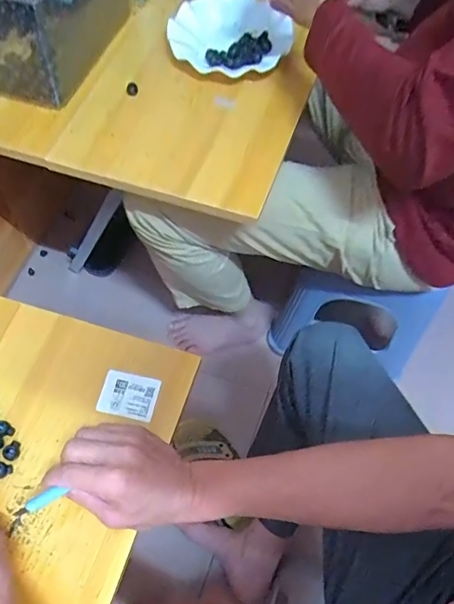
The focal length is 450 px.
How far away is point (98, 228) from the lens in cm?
105.3

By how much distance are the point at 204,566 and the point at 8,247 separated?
33.16 inches

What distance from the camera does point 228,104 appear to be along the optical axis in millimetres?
733

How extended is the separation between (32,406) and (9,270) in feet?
2.51

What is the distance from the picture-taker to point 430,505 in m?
0.36

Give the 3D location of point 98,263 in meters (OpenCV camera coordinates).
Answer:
(-0.321, -0.073, 1.141)

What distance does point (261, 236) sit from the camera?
2.352ft

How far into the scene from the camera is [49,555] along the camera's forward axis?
1.174ft

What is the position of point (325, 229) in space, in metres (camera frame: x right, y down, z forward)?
(0.137, -0.087, 0.701)

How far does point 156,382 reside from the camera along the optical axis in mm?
469

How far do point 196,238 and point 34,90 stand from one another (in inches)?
11.68

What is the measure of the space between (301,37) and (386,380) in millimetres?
490

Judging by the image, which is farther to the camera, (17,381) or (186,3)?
(186,3)

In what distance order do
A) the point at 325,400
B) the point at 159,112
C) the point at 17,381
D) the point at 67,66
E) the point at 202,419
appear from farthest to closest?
the point at 202,419 > the point at 67,66 > the point at 159,112 > the point at 325,400 > the point at 17,381

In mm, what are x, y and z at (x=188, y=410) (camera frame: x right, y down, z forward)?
(-91, 263, 1003)

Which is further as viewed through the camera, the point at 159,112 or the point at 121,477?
the point at 159,112

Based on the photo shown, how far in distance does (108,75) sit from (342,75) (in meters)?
0.32

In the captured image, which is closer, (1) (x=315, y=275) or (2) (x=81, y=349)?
(2) (x=81, y=349)

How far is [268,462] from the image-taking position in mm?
402

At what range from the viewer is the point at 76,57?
874 millimetres

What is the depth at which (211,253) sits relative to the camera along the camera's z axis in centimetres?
77.6

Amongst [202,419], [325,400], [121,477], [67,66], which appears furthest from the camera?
[202,419]

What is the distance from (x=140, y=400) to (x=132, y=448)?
98mm
